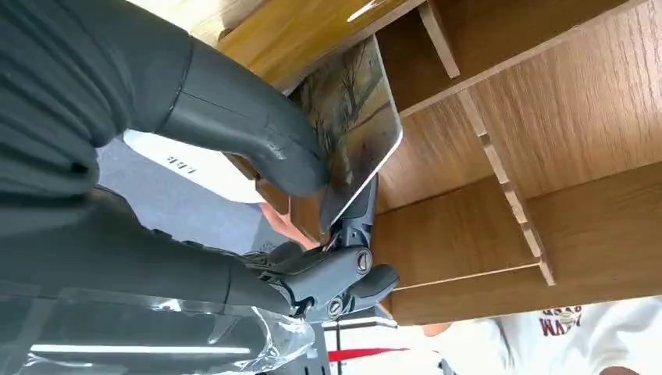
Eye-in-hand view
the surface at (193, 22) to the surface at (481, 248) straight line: 20.3cm
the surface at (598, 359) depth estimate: 60.0cm
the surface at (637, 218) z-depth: 18.4cm
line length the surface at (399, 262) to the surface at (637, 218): 13.2cm
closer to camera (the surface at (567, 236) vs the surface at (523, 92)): the surface at (523, 92)
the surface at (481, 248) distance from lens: 19.2cm
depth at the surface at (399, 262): 21.3cm
